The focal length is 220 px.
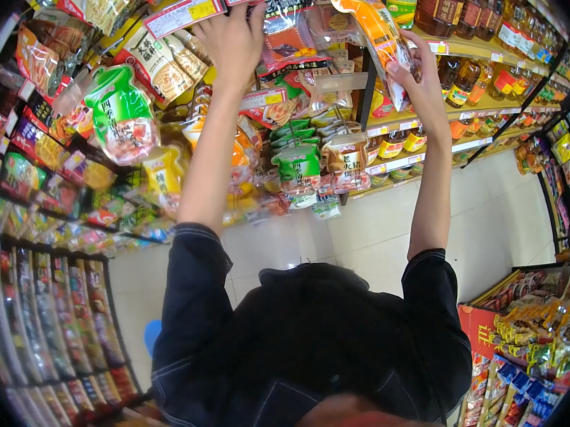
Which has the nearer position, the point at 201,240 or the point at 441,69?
the point at 201,240

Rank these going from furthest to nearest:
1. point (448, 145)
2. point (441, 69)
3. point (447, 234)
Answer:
point (441, 69)
point (447, 234)
point (448, 145)

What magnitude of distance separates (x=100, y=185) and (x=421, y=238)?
3.656 ft

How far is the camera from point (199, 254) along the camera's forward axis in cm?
28.2

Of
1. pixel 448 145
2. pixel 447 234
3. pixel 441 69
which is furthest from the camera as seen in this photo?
pixel 441 69

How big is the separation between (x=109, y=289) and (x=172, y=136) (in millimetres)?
2238

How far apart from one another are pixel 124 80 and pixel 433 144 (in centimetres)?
53.2

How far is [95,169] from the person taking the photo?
2.068 feet

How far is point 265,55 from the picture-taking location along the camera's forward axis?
304 mm

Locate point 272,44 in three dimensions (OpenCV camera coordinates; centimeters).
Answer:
(-2.0, -27.4, 27.5)

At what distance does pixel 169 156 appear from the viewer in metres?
0.431

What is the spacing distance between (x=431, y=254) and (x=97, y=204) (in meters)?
1.341

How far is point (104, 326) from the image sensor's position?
1.272 m

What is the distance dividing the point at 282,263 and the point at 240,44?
145.0cm

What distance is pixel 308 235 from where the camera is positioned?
1548mm

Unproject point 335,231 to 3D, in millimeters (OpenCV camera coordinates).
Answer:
(349, 123, 1493)

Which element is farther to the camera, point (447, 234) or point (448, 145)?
point (447, 234)

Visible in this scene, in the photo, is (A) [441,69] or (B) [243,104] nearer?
(B) [243,104]

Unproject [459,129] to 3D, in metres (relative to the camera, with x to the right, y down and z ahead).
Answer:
(0.960, -0.455, 0.851)

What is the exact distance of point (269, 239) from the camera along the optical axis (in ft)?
5.300

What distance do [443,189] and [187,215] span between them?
15.97 inches

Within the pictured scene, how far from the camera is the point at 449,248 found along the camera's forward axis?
1679mm

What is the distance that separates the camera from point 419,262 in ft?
1.112
